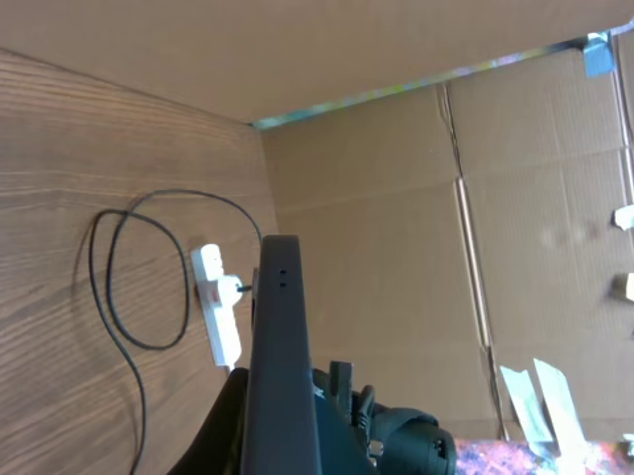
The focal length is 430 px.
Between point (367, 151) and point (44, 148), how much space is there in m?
0.714

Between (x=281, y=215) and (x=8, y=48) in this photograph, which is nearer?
(x=8, y=48)

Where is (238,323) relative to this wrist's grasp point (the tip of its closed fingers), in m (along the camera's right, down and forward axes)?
(-0.144, 0.133, 0.725)

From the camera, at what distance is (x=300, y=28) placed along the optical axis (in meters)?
0.560

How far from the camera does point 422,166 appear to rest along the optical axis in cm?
99.9

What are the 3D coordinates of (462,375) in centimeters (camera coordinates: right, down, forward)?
(33.6, 32.0, 101.9)

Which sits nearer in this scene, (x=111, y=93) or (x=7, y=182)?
(x=7, y=182)

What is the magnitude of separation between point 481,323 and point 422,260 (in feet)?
0.631

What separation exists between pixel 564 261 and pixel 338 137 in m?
0.561

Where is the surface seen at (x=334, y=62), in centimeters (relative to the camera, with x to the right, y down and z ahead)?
(2.8, -29.0, 71.3)

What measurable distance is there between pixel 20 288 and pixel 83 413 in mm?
160

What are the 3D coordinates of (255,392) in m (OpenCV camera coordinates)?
(-0.009, 0.023, 0.062)

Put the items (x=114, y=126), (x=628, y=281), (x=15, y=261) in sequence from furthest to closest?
(x=628, y=281)
(x=114, y=126)
(x=15, y=261)

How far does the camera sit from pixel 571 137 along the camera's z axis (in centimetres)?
92.0

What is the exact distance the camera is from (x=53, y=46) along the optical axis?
457 millimetres

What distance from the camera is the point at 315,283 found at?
109.2 cm

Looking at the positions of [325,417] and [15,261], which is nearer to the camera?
[325,417]

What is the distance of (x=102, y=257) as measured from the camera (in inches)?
20.59

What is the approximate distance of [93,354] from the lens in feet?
1.587

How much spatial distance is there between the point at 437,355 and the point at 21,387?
0.863 metres

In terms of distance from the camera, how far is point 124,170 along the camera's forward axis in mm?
589

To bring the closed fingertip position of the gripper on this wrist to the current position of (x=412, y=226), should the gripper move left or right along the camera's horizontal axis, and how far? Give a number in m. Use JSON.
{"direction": "right", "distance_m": 0.229}

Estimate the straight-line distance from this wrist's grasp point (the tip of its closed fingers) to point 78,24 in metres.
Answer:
0.485

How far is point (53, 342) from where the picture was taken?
0.437 metres

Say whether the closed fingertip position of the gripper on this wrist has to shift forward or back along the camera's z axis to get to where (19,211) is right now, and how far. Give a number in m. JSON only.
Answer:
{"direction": "forward", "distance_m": 0.328}

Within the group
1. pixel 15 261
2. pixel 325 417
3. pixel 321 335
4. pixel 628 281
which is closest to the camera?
pixel 325 417

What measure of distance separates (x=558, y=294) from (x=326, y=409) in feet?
3.349
